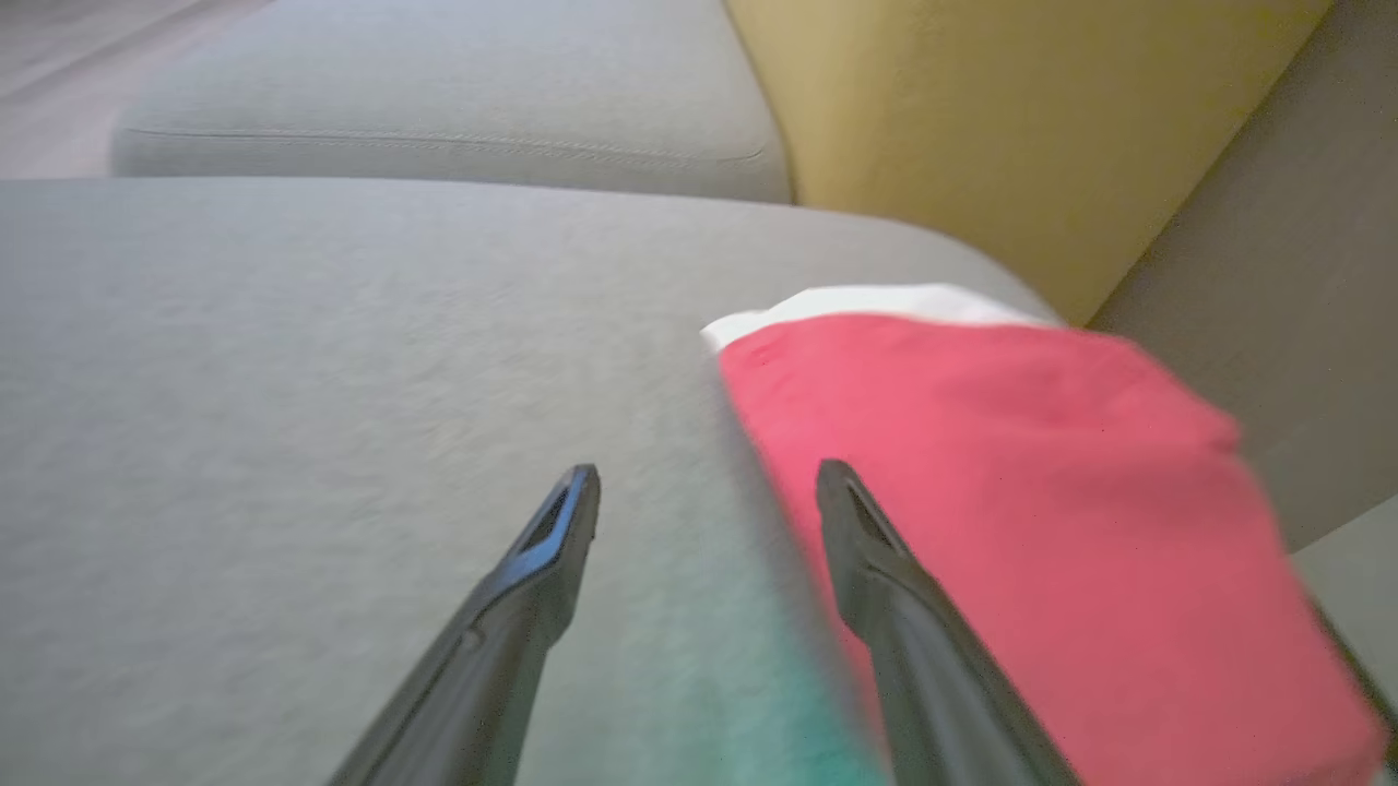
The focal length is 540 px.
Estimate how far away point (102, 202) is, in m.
0.229
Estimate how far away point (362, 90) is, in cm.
40.1
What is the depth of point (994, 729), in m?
0.057
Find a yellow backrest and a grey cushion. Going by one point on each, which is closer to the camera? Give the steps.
Yellow backrest: at (1017, 123), depth ≈ 37.4 cm
Grey cushion: at (594, 94), depth ≈ 43.6 cm
Depths: 37.4 < 43.6
Closer to the camera: yellow backrest
